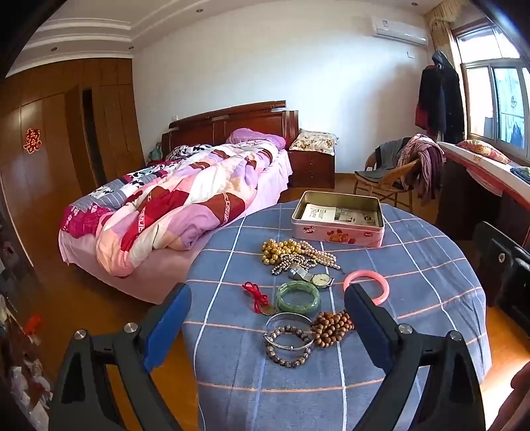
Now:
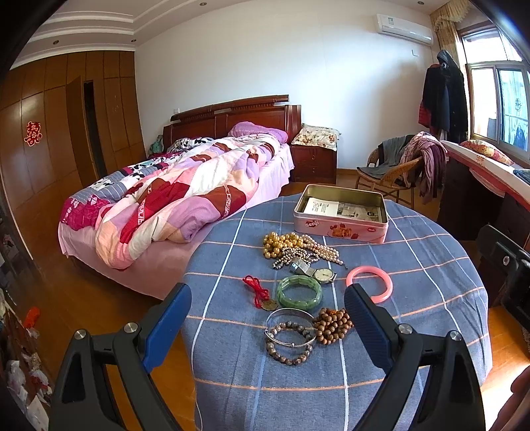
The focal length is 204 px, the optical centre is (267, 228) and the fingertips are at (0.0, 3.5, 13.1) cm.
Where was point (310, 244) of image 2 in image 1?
[308, 250]
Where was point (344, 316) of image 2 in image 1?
[341, 319]
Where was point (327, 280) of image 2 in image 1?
[325, 285]
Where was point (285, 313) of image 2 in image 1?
[283, 317]
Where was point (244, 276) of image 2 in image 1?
[243, 282]
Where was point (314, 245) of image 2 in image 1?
[312, 250]
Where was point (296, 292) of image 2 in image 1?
[294, 297]
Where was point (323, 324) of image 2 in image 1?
[321, 327]
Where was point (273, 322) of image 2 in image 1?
[272, 326]
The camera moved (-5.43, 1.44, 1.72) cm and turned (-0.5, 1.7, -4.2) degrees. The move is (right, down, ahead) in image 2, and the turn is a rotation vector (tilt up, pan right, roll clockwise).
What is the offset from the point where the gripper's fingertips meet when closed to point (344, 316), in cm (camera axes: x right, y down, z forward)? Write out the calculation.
In image 1: (341, 319)
Lens distortion: too large to triangulate
Depth by eye ≈ 22.6 cm
Right of the camera ≈ 9.7 cm
Down from the camera ≈ 10.9 cm
Offset = (right, down, depth) - fingertips = (9.7, 10.9, 22.6) - (0.0, 3.5, 13.1) = (9.7, 7.4, 9.5) cm
Between the fingers? no
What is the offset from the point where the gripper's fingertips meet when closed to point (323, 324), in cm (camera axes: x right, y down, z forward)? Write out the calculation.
In image 1: (321, 327)
Lens distortion: too large to triangulate
Depth by eye ≈ 21.8 cm
Right of the camera ≈ 6.7 cm
Down from the camera ≈ 11.3 cm
Offset = (right, down, depth) - fingertips = (6.7, 11.3, 21.8) - (0.0, 3.5, 13.1) = (6.7, 7.8, 8.7) cm
Between the fingers? no
